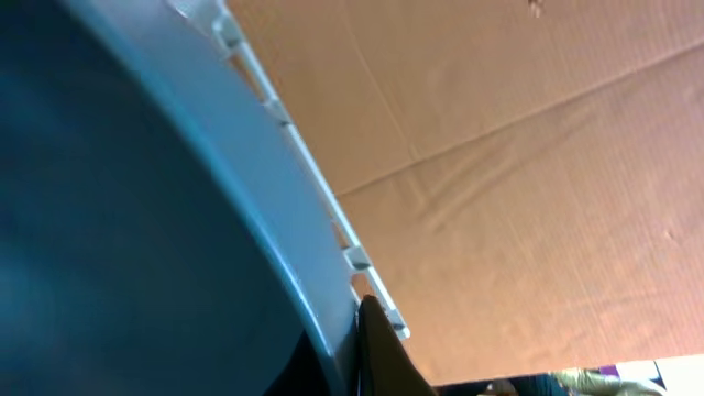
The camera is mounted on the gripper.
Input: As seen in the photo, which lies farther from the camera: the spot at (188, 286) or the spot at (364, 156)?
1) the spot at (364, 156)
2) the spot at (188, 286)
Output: 1)
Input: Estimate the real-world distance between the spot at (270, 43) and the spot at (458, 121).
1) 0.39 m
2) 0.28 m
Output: 2)
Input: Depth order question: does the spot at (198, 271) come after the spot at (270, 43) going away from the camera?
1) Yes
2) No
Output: 2)
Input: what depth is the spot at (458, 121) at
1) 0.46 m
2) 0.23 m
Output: 1)
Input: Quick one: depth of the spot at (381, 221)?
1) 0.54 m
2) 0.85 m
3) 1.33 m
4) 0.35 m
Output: 1)
